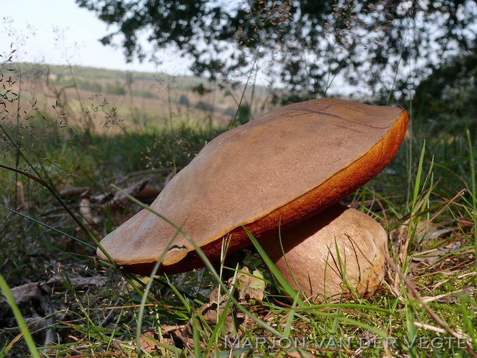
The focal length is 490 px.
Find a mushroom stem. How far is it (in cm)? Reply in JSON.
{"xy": [331, 253], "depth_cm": 22.4}
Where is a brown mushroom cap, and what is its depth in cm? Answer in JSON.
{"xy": [262, 181], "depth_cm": 19.2}
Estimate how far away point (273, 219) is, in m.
0.19
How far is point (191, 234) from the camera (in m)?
0.19
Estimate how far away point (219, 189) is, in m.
0.19
